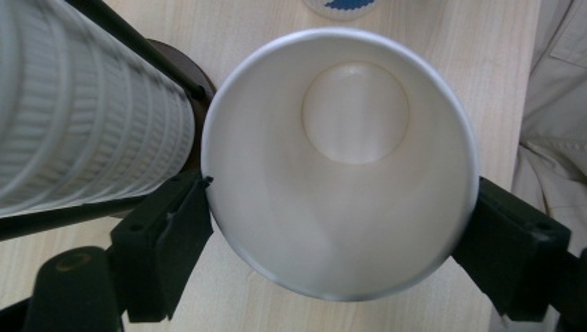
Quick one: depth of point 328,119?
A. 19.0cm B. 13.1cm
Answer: B. 13.1cm
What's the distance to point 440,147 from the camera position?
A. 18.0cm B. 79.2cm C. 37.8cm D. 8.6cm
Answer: D. 8.6cm
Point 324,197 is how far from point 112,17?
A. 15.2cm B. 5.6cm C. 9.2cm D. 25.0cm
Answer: C. 9.2cm
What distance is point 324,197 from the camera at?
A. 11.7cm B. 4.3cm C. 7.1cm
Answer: A. 11.7cm
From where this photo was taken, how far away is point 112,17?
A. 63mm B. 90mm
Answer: B. 90mm
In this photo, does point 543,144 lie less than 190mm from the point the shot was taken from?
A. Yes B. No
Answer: B. No
